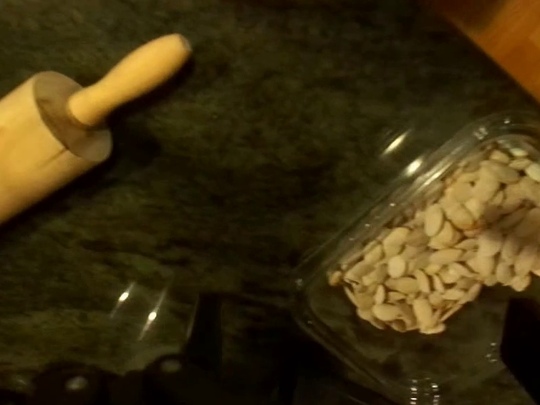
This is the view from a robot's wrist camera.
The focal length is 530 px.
Q1. what length is the handle @ [156, 59]
Give it in inches. No need to be exact. Write numbers in words.
A1. three inches

Q2. Tell me how far into the scene the rolling pin sits, measured from the camera. Give it in inches. No need to be exact. Write numbers in words.
A2. twelve inches

Q3. Depth reading at the handle @ [156, 59] (inches)? No need to be exact. Write numbers in words.
A3. eleven inches

